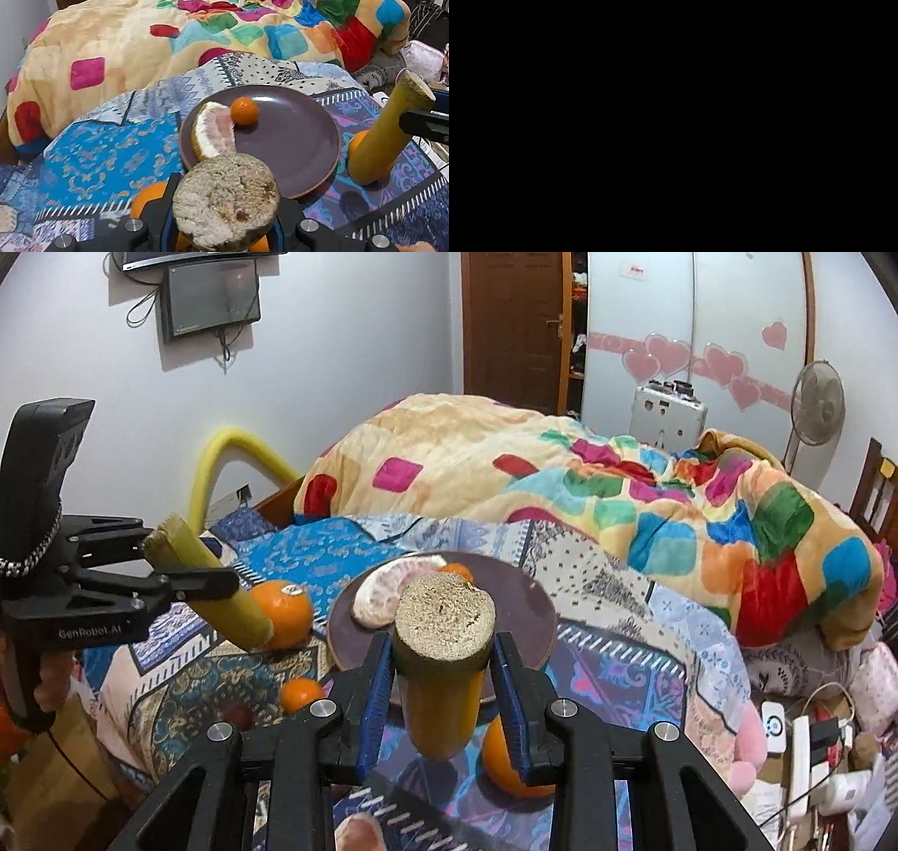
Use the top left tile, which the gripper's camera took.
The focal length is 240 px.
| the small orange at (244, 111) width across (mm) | 36 |
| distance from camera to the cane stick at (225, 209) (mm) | 70 |
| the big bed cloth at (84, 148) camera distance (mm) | 298 |
